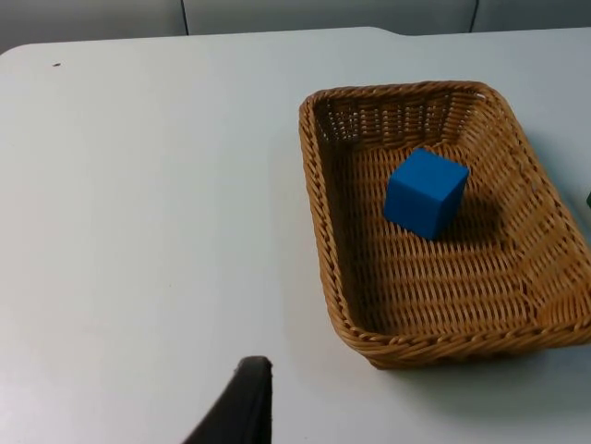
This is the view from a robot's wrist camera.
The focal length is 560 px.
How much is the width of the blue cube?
67 millimetres
